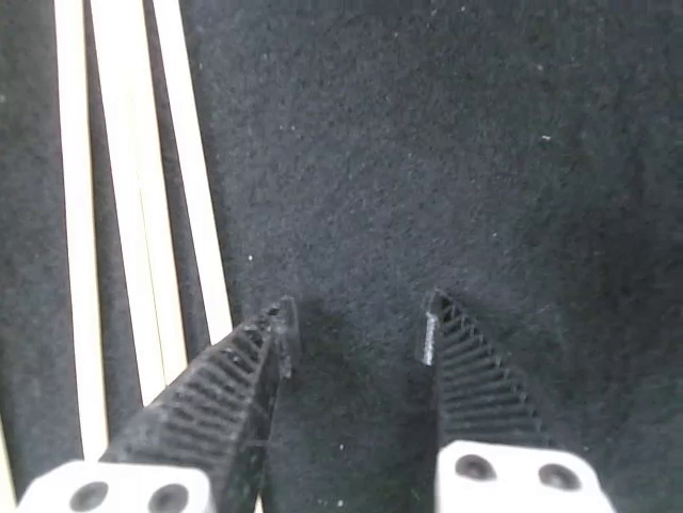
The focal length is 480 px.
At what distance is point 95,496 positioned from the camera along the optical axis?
2.88 inches

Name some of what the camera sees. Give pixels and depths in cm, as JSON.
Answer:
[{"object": "loose chopsticks", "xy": [129, 214], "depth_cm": 13.0}]

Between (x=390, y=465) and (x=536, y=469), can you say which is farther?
(x=390, y=465)

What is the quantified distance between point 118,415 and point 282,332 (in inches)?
2.24

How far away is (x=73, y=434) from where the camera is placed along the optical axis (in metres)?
0.134

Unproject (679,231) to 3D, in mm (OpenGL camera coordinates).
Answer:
(99, 5, -140)

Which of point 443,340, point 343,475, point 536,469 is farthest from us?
point 343,475

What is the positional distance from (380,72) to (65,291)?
0.104 m

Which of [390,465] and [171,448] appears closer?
[171,448]

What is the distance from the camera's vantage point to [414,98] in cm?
13.4

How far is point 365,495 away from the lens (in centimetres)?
13.9

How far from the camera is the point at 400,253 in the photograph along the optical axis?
5.36 inches

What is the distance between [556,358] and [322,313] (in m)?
0.069

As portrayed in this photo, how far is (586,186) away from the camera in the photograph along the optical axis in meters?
0.138

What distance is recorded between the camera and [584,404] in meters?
0.141

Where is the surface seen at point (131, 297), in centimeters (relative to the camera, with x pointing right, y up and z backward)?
(-5.5, -1.3, -13.2)

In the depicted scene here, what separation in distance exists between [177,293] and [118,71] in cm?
6.0

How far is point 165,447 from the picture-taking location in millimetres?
83
